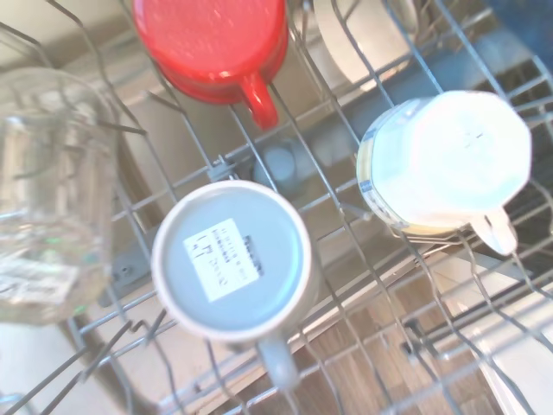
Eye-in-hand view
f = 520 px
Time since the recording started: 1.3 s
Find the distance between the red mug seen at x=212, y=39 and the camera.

About 27.9 cm.

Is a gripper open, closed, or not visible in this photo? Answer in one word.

Invisible

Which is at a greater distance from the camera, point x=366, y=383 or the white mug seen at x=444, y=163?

I'd go with point x=366, y=383.

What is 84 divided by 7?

84 divided by 7 is 12.

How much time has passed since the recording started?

1.3 seconds have passed since the recording started.

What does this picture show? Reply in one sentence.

It shows mugs and a clear glass container placed upside down in a dishwasher rack, seen from above.

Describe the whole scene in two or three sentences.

Several mugs sit upside down on a metal wire rack, including a red one, a white one and one with a bluish-grey base bearing a label. A clear glass container is on the left, and part of something dark blue shows in the top right corner. A wood-look floor is visible below the rack, and the picture is bright and slightly blurry.

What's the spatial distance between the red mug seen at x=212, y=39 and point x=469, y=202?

Looks like 15.8 cm.

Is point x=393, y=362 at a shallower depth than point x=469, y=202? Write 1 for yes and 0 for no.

0

